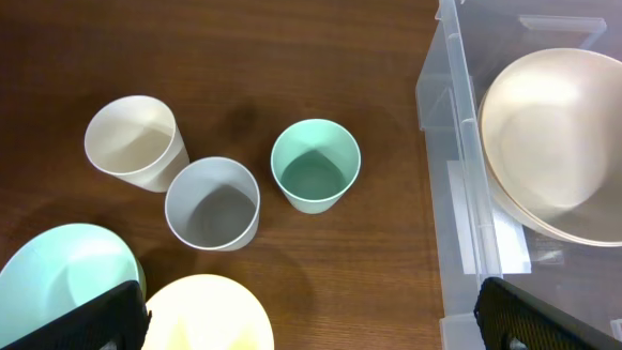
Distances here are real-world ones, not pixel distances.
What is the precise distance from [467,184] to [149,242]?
11.95 inches

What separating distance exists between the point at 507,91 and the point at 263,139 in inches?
10.87

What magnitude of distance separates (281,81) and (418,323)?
0.310 meters

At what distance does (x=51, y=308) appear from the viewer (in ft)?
1.072

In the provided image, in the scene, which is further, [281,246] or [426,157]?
[426,157]

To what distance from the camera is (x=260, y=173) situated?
0.385 m

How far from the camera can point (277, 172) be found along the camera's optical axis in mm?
333

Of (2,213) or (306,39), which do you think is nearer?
(2,213)

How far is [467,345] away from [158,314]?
0.877 ft

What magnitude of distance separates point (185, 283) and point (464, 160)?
0.249 m

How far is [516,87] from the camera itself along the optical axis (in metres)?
0.379

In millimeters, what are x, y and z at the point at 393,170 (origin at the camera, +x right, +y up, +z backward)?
(93, 5, -391)

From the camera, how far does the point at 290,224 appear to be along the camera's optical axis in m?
0.366

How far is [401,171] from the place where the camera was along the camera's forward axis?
39.1 cm

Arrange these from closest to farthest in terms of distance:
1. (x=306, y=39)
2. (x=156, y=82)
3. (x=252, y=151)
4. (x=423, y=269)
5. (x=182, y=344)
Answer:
(x=182, y=344) < (x=423, y=269) < (x=252, y=151) < (x=156, y=82) < (x=306, y=39)

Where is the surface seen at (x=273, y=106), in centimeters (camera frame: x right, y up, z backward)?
(-4.5, 8.2, -41.6)

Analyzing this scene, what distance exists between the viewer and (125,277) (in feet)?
1.110

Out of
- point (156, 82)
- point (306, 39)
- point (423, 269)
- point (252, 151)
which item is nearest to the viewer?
point (423, 269)

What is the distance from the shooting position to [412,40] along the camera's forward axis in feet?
1.506

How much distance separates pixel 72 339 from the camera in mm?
68

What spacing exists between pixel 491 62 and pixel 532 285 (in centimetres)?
25.0

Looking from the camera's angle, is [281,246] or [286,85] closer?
[281,246]

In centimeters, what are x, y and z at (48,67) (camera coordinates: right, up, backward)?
(-32.2, 13.1, -42.7)
